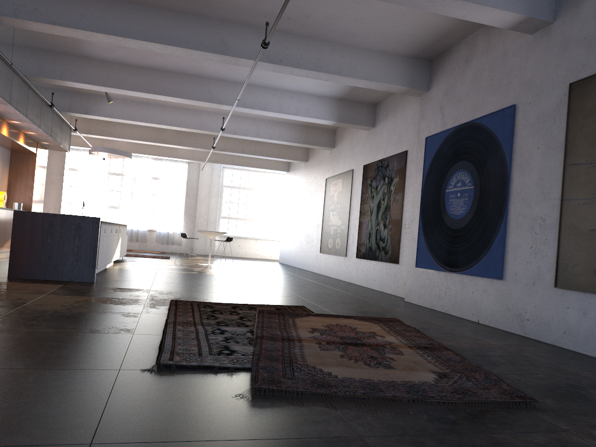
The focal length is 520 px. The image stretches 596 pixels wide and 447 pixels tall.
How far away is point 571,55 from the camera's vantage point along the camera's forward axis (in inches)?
211

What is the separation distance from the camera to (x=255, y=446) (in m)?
2.08

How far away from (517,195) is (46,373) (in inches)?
201

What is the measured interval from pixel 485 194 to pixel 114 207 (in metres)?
17.4

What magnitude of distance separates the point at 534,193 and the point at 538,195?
0.28ft

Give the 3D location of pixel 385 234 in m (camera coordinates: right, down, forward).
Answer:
(1.30, 0.00, 10.19)

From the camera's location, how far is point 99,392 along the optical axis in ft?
8.48

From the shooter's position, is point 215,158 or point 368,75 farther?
point 215,158

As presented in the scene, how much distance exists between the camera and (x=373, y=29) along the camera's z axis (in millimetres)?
7421

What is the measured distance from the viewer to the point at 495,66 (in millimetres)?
6682

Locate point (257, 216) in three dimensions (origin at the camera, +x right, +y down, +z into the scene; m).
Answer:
(-2.71, -0.80, 22.34)

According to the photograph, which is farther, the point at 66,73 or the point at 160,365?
the point at 66,73

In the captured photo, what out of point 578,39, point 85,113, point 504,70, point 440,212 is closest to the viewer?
point 578,39

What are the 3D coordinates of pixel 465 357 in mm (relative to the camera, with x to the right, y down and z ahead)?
(1206, 1009, 4254)

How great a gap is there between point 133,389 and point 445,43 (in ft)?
22.4

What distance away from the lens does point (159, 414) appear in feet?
7.71

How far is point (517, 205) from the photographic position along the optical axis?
19.7ft

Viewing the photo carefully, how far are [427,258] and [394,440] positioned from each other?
5886 mm

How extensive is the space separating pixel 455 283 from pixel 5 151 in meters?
10.5

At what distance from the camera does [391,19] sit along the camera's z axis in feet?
23.1

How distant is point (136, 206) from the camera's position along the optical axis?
20641 millimetres

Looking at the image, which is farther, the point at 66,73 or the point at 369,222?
the point at 369,222

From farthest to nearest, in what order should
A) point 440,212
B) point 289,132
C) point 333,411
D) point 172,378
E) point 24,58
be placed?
point 289,132, point 24,58, point 440,212, point 172,378, point 333,411
